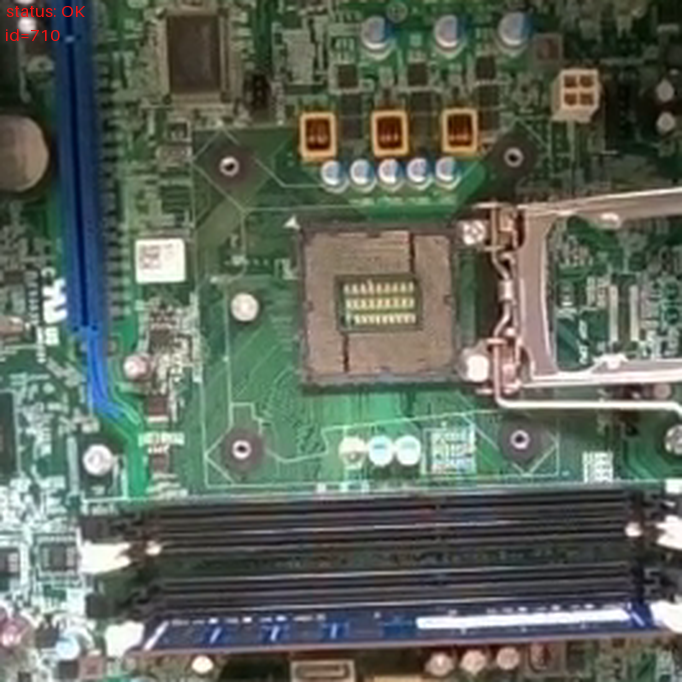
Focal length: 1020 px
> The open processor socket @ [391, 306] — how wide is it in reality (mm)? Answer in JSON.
{"result_mm": 40}
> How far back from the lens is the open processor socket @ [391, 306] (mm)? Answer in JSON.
{"result_mm": 271}
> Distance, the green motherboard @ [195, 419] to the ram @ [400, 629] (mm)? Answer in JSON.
{"result_mm": 79}
